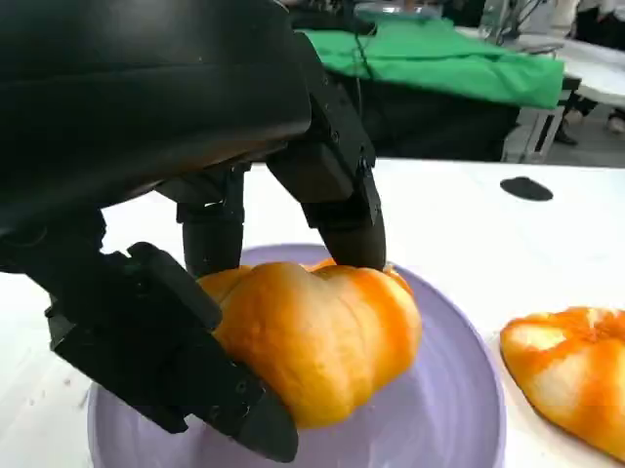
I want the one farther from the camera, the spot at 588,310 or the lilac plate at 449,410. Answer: The spot at 588,310
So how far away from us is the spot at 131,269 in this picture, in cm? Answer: 7.8 cm
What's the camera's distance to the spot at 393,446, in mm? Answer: 181 mm
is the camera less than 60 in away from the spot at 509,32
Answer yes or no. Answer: Yes
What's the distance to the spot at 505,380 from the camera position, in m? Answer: 0.216 m
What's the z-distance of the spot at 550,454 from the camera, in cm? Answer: 18.3 cm
